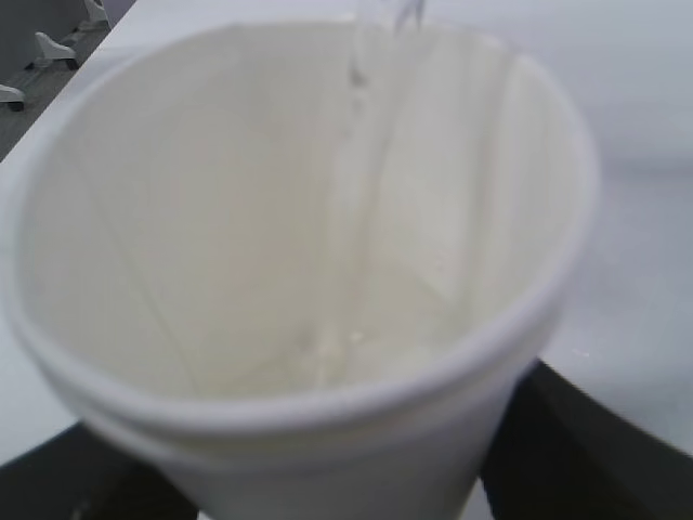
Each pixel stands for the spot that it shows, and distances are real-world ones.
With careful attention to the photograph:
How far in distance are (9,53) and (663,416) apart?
270.9 centimetres

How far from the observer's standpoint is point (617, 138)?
0.310m

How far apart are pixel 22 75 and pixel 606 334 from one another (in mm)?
2698

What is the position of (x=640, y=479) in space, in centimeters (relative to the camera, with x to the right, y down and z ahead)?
(3.4, 2.8, 6.2)

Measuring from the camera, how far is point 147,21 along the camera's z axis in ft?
1.875

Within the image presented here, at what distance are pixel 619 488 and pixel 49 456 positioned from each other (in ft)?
0.233

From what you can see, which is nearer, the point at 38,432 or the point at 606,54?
the point at 38,432

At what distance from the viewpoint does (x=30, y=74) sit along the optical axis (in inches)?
90.90

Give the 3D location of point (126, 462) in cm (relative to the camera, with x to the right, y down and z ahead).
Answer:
(-2.9, 2.9, 6.9)

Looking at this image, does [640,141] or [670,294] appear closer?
[670,294]

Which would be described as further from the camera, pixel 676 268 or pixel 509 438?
pixel 676 268

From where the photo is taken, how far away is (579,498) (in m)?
0.064

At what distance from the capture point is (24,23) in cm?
231.4

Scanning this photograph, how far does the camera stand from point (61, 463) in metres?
0.069

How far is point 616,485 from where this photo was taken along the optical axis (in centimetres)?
6.1

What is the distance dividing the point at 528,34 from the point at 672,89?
0.142 m

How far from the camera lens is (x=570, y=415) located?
0.079 metres
